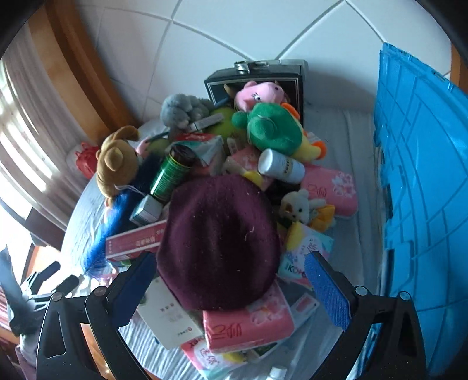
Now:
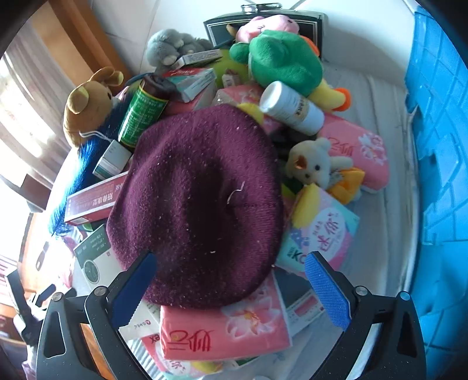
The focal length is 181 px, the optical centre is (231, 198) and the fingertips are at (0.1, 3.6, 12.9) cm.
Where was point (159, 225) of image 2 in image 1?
[201, 256]
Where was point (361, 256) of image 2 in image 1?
[341, 266]
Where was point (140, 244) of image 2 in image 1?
[188, 271]
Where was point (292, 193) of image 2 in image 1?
[285, 228]
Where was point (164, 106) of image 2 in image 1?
[189, 171]
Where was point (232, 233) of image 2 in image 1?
[249, 257]
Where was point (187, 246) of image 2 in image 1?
[222, 268]
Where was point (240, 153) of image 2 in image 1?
[250, 209]
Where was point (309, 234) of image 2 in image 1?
[297, 254]
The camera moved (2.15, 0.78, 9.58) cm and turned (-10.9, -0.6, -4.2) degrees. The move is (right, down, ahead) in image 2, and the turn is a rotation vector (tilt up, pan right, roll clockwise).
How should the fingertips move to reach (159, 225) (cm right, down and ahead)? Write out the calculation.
Same point in image 1: (201, 256)
Lens distortion: small
Corrected for the turn = (201, 256) rotated by (10.9, 0.6, 4.2) degrees = (201, 218)
Shift in x = 201 - 159 = 42 px
Pixels from centre = 201 - 231 = -30 px
Depth = (focal length * move right - pixels from centre * move ahead) / shift = (181 * 2.15 - (-30) * 9.58) / 42 = (389.15 - (-287.4)) / 42 = 676.55 / 42 = 16.1 cm
Right of the camera: about -6.8 cm
Down from the camera: about 2.6 cm
Offset = (right, down, depth) - fingertips = (-6.8, 2.6, 16.1) - (0.1, 3.6, 12.9) = (-6.9, -1.0, 3.2) cm
Would closing now pinch that exact spot? no
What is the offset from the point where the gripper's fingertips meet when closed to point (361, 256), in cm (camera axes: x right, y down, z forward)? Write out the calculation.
Same point in image 1: (341, 266)
Lens distortion: too large to triangulate
Depth: about 17.5 cm
Right of the camera: about 16.5 cm
Down from the camera: about 7.4 cm
Offset = (right, down, depth) - fingertips = (16.5, 7.4, 17.5) - (0.1, 3.6, 12.9) = (16.4, 3.8, 4.6) cm
Would closing now pinch that exact spot? no
